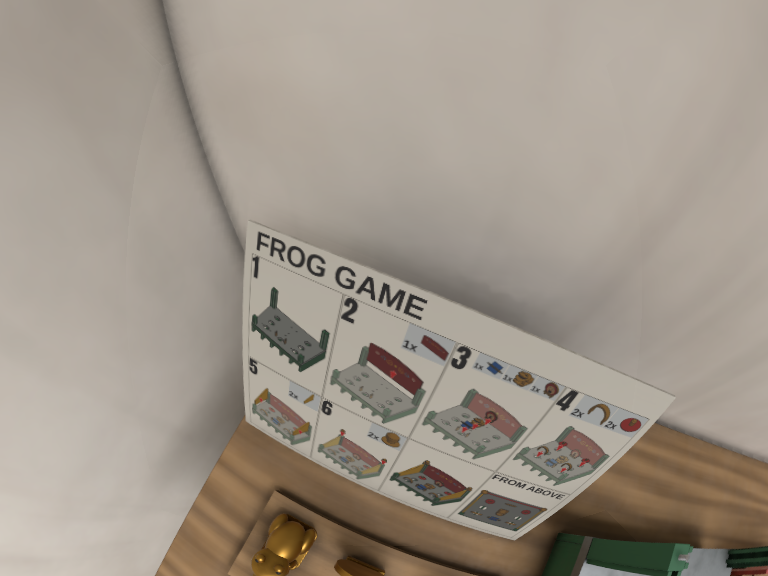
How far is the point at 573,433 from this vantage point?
245 mm

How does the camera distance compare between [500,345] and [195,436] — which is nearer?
[500,345]

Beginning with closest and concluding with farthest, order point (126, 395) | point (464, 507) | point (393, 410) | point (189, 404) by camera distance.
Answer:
point (393, 410) → point (464, 507) → point (126, 395) → point (189, 404)

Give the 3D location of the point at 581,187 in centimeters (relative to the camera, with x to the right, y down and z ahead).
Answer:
(16.4, -8.3, 23.0)

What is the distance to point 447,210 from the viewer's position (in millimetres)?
320

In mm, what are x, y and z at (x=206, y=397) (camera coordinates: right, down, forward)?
(-405, 250, 647)

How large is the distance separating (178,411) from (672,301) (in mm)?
831

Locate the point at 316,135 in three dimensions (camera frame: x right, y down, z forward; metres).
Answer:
(-0.070, -0.159, 0.312)

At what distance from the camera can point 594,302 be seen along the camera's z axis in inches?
12.44

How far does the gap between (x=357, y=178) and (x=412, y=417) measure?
0.25 metres

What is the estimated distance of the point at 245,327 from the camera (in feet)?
1.10

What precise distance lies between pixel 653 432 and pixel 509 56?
0.63 m

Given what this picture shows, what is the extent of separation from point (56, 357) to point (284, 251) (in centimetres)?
35.7

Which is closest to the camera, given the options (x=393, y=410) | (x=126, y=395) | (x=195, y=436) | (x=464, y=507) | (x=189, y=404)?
(x=393, y=410)

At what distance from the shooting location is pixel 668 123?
5.89 inches

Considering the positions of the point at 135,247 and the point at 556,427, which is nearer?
the point at 556,427

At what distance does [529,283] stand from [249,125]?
0.37 meters

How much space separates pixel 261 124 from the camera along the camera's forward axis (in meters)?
0.33

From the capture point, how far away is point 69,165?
0.22 meters

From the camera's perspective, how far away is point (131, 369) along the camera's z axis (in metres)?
0.41

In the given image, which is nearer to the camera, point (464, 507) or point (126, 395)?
point (464, 507)

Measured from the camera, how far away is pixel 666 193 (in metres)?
0.19

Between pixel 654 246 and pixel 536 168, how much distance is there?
136 millimetres
